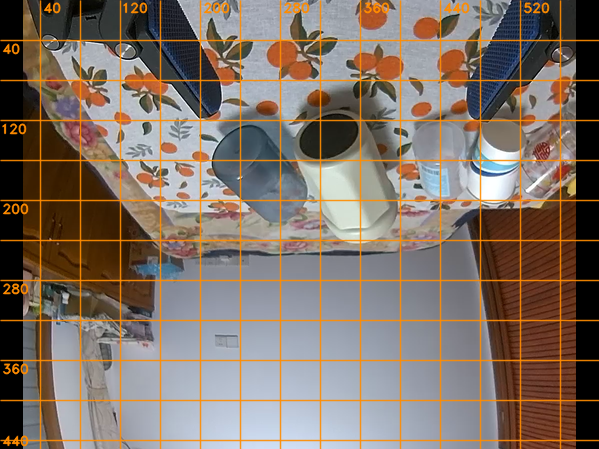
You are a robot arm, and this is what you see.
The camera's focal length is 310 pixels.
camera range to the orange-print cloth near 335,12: 7 inches
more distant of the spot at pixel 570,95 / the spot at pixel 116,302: The spot at pixel 116,302
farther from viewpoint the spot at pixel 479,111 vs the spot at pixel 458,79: The spot at pixel 458,79
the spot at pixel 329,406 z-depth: 73 inches
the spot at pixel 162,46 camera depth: 3 inches
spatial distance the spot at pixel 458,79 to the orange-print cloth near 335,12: 5 inches
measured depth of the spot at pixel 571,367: 25 inches
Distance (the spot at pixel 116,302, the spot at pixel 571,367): 90 inches
